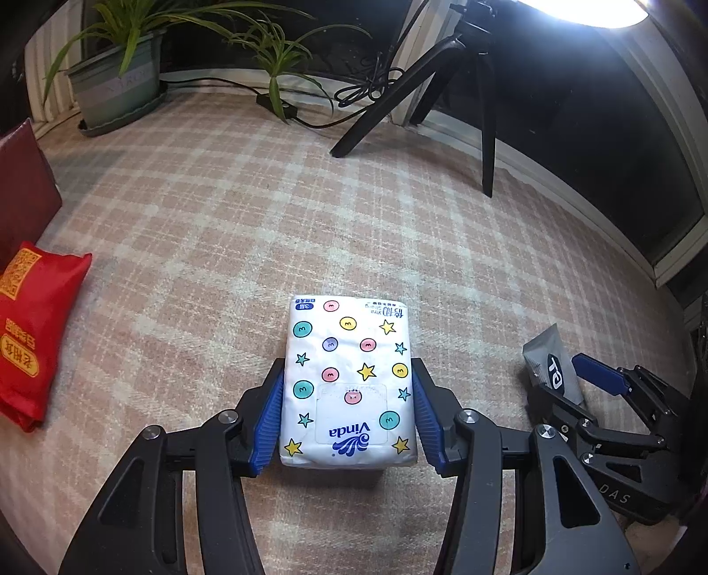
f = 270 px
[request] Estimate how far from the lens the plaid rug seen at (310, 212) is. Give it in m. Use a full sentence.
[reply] The plaid rug seen at (310, 212) sits 0.182 meters from the camera.
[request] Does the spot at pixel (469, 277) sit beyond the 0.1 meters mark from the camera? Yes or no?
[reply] Yes
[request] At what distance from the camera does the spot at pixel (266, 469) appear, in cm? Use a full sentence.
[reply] From the viewpoint of this photo, the spot at pixel (266, 469) is 10.1 centimeters away.
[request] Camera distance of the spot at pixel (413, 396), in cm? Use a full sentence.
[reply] Relative to the camera, the spot at pixel (413, 396) sits at a depth of 9.9 centimeters.
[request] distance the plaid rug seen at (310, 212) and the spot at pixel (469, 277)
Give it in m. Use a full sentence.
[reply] distance from the plaid rug seen at (310, 212) to the spot at pixel (469, 277) is roughly 0.123 meters
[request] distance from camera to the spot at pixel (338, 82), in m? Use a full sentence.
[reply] In this image, the depth of the spot at pixel (338, 82) is roughly 0.295 meters.
